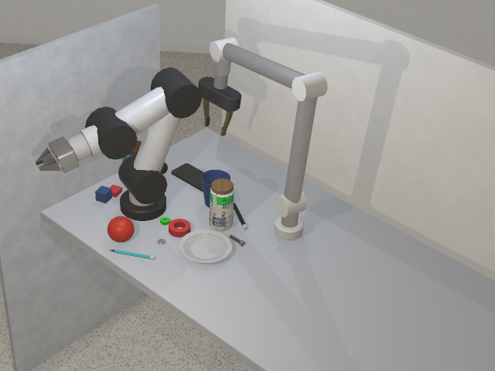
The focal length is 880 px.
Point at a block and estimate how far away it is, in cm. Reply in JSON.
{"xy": [104, 194], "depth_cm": 254.2}
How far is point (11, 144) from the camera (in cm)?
264.4
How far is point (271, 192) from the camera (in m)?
2.65
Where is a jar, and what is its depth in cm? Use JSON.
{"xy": [221, 204], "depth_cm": 242.0}
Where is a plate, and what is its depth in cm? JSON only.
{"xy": [205, 246], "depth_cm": 241.4}
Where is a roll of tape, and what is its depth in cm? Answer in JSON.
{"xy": [179, 224], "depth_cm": 247.9}
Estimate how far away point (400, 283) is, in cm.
233.1
